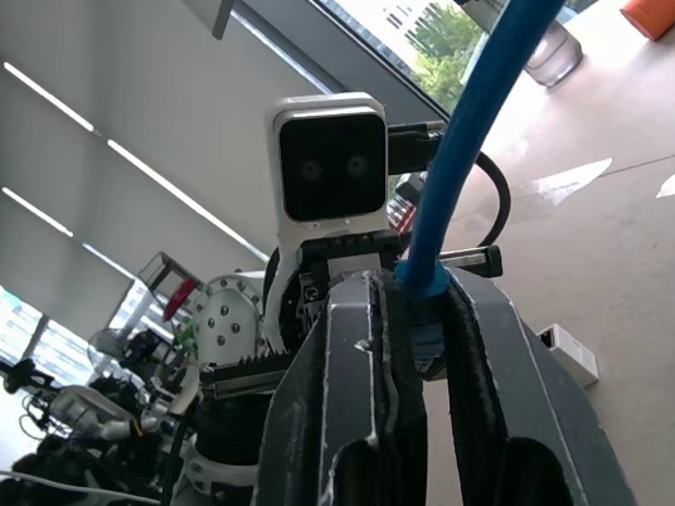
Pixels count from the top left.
| farthest of the small white block seen at [569, 355] and the spot at [621, 95] | The spot at [621, 95]. |
| the spot at [534, 98] rearward offset from the spot at [199, 466] | 41.3 centimeters. |
| camera depth of the spot at [534, 30] | 6.1 centimeters. |
